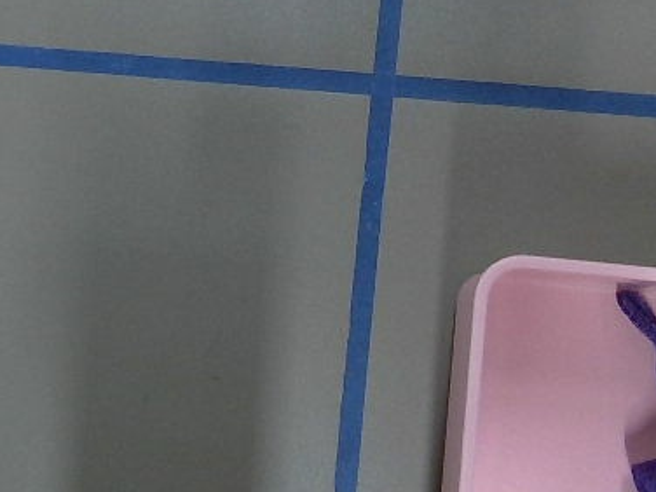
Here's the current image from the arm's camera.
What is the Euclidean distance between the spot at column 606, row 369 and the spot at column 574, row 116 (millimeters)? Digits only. 110
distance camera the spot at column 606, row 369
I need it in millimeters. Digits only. 355
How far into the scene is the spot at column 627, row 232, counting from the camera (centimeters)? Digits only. 35.7
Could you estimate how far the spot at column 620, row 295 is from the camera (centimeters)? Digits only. 35.1
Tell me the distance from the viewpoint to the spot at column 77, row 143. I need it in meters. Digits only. 0.363
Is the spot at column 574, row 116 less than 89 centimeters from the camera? Yes
